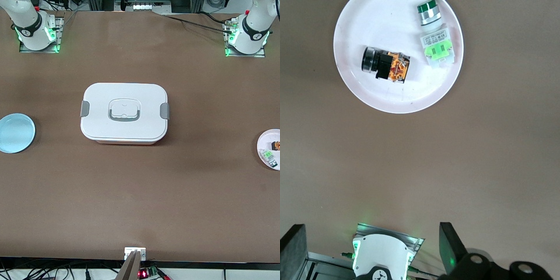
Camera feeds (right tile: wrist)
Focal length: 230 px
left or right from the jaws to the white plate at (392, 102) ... Right.
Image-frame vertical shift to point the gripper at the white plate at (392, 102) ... Up.
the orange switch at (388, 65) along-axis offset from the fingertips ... 17.1 centimetres.
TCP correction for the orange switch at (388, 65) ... 0.9 centimetres right, 15.8 centimetres up.
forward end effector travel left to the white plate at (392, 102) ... 23.1 centimetres.
